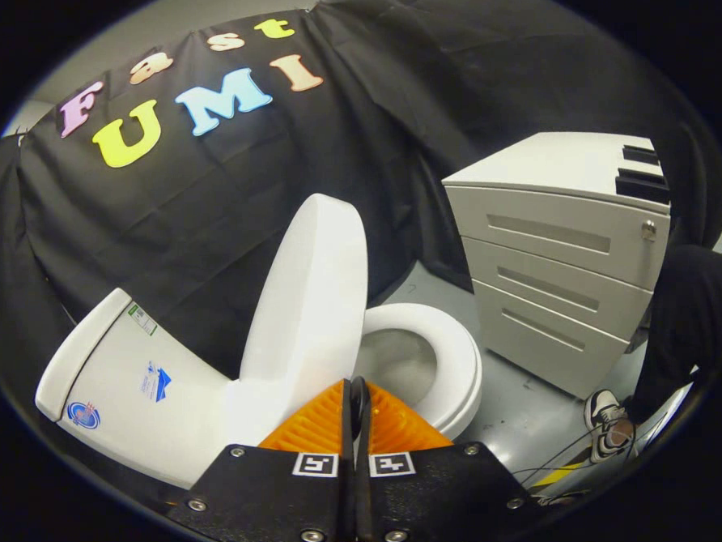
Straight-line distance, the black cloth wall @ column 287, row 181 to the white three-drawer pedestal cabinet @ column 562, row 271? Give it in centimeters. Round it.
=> 100 centimeters.
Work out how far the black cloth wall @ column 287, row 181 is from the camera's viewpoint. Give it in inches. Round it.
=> 39 inches.
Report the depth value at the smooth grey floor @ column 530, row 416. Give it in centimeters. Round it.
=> 46 centimeters.
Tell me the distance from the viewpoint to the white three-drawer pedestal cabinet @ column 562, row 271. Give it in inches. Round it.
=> 13 inches.
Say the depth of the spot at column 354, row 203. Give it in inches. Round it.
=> 46 inches.
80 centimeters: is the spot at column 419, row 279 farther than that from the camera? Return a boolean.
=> True
